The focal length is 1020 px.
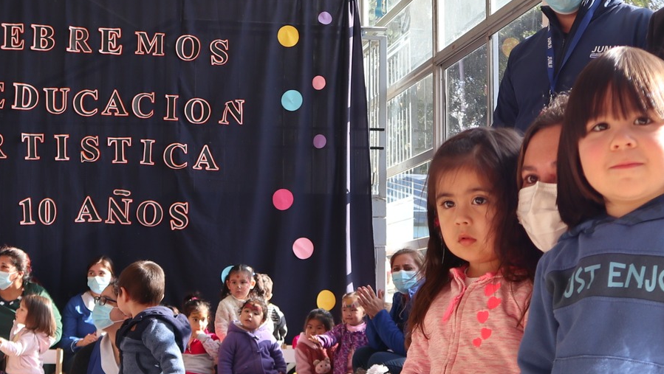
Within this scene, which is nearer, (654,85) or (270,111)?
(654,85)

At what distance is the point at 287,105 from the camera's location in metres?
7.28

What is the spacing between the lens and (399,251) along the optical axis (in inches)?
250

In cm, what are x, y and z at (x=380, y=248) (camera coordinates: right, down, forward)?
(36, 47, 769)

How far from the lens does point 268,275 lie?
7036 millimetres

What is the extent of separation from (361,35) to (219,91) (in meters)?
1.15

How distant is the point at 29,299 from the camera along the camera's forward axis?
6.29m

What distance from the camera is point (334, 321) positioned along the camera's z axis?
702 cm

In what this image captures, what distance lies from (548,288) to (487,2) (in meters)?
5.46

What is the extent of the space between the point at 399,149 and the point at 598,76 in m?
7.00

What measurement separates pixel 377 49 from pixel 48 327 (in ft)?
10.9

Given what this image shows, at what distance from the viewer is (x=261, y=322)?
20.7ft

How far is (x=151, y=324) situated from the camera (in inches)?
154

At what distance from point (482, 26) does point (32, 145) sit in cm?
307

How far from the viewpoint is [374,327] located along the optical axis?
19.4 ft

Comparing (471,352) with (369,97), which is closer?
(471,352)

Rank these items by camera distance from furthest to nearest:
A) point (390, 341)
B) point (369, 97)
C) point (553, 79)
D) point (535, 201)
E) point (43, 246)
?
1. point (369, 97)
2. point (43, 246)
3. point (390, 341)
4. point (553, 79)
5. point (535, 201)

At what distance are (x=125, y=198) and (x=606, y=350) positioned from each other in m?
6.02

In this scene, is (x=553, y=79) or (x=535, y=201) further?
(x=553, y=79)

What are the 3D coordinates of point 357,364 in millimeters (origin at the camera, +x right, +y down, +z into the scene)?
(146, 1030, 5846)

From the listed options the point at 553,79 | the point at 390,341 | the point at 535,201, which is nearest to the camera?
the point at 535,201

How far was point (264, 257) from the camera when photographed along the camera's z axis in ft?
23.3

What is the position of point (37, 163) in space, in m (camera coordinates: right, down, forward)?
(-1.96, -0.15, 6.90)
